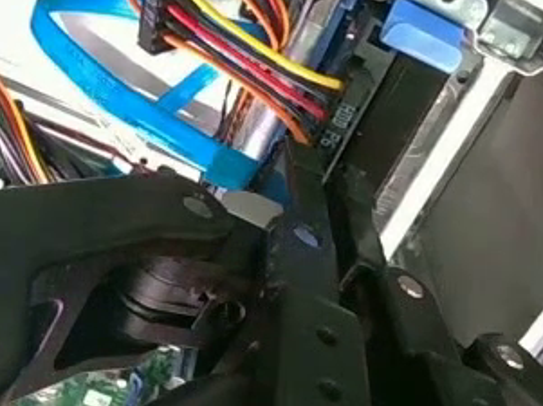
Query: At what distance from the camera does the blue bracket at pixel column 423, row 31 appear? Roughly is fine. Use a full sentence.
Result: Measured from the camera, the blue bracket at pixel column 423, row 31 is 15 centimetres away.
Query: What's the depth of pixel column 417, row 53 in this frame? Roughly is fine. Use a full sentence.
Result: The range from the camera to pixel column 417, row 53 is 15 centimetres.
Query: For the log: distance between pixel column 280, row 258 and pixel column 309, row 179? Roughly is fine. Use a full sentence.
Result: The estimated distance from pixel column 309, row 179 to pixel column 280, row 258 is 4 centimetres.
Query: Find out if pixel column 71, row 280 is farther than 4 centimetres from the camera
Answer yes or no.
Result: yes
